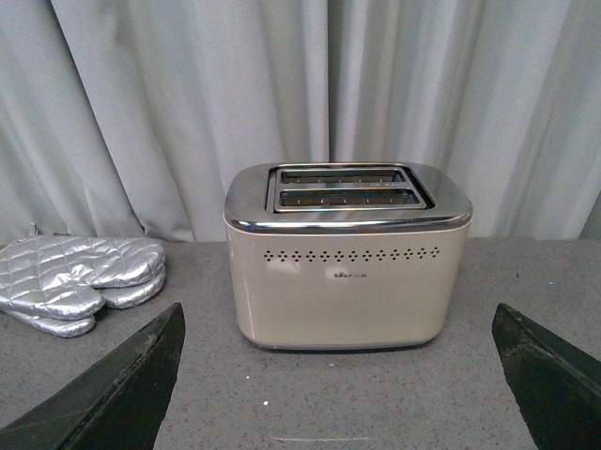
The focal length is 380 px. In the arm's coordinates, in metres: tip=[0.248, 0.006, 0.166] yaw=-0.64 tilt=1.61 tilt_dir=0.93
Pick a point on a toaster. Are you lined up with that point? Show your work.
Toaster: at (347, 248)
Going straight down, the gripper lands: below the image
Gap right in the image ≈ 0.032 m
Gap up in the image ≈ 0.222 m
Image right, in the arm's axes = (cos(yaw), sin(yaw)) = (cos(-0.64), sin(-0.64)) = (0.802, -0.597)
Image up, in the arm's axes = (-sin(yaw), cos(yaw)) = (0.597, 0.802)
Move = gap right × image right + gap up × image up = 0.032 × (0.802, -0.597) + 0.222 × (0.597, 0.802) = (0.158, 0.159) m
Target = tip + move = (0.248, 0.006) + (0.158, 0.159) = (0.406, 0.165) m
Length of the move = √(0.158² + 0.159²) = 0.224 m
Lined up (within 0.02 m)? 0.224 ≥ 0.02, so no
